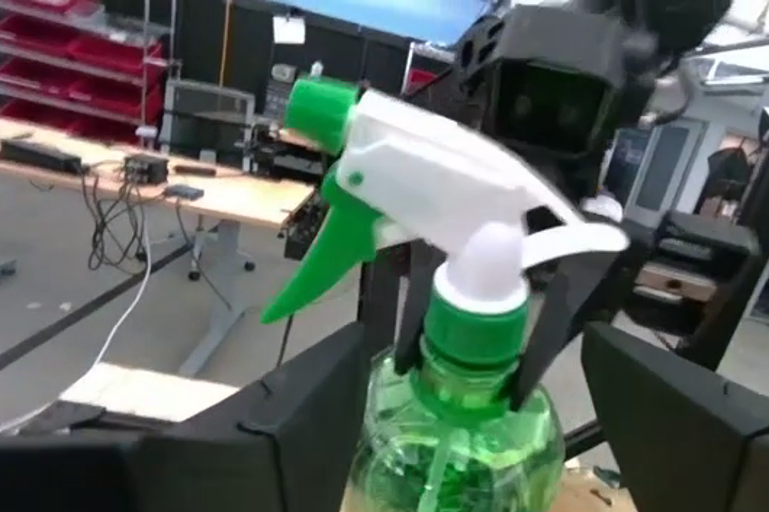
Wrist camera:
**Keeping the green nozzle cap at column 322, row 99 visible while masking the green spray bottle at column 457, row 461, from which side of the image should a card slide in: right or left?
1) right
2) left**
1)

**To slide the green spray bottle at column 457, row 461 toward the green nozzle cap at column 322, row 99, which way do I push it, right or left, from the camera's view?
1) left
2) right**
1)

